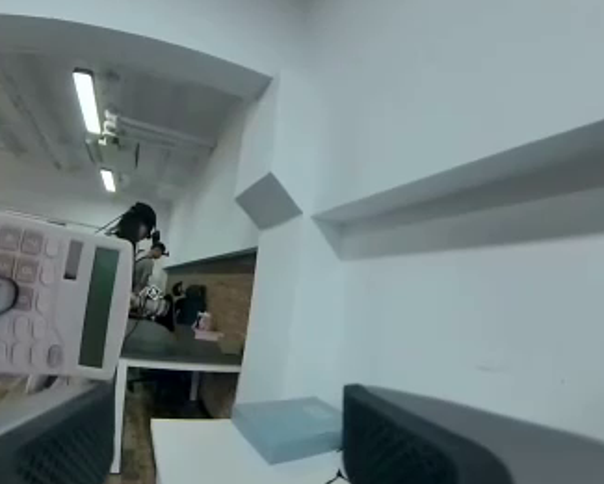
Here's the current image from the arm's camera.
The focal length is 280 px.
What depth does the camera see pixel column 32, row 41 at?
Options: 147.9 cm | 75.0 cm
75.0 cm
How far is it from pixel column 474, row 142 over to pixel column 387, row 416?
Options: 33.8 cm | 68.1 cm
68.1 cm
What depth would a depth sensor at the camera report for pixel column 387, row 416?
Options: 16.0 cm | 4.5 cm | 6.9 cm | 10.5 cm
6.9 cm
Tell me how far into the scene pixel column 420, row 144 sits, measured from the camera.
Options: 44.4 cm | 71.3 cm | 114.3 cm | 27.7 cm
71.3 cm
Where along the depth axis is pixel column 296, row 82, counting from the camera?
Options: 56.2 cm | 242.5 cm | 116.7 cm | 27.0 cm
116.7 cm
